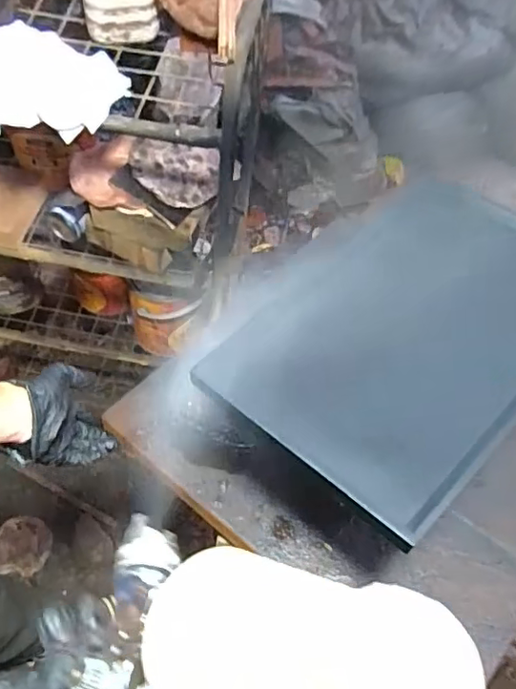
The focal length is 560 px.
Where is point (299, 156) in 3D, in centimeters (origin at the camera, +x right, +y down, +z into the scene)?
(14.2, -65.2, 214.7)

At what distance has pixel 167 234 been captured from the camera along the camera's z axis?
0.978 m

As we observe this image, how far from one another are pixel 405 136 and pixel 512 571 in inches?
84.05

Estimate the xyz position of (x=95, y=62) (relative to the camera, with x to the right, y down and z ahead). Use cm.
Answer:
(-23.8, -39.5, 85.9)

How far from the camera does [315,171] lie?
2.180 metres

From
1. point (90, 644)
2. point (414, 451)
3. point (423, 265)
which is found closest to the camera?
point (90, 644)

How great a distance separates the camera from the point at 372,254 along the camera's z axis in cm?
63.7

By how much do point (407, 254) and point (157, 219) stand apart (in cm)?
48.8

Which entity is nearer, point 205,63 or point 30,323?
point 205,63

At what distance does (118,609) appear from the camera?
0.983 ft

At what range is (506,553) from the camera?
0.612m

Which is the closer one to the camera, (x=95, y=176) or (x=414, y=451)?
(x=414, y=451)

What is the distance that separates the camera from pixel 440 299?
59.2cm

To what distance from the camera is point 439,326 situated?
0.567 metres

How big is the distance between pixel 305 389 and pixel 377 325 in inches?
4.34

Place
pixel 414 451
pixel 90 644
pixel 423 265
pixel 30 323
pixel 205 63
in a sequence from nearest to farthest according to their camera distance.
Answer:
pixel 90 644 < pixel 414 451 < pixel 423 265 < pixel 205 63 < pixel 30 323

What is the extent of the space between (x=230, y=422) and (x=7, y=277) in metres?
0.852

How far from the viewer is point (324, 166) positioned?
216.7cm

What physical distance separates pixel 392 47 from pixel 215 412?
6.810 feet

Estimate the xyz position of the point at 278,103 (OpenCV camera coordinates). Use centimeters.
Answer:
(5.7, -77.4, 200.2)

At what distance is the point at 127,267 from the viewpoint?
41.59 inches

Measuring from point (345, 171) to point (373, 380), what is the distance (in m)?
1.905

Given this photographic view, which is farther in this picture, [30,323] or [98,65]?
[30,323]
